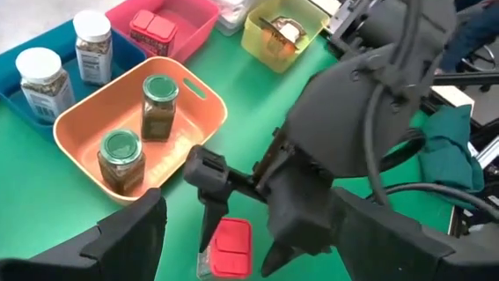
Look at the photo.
1. What planar nudge makes the fingers point straight at the patterned label at column 228, row 251?
Slide 0.001 m to the left and 0.155 m down.
2. How much approach distance remains between the fingertips and the patterned label at column 228, row 251?
0.165 m along the approach axis.
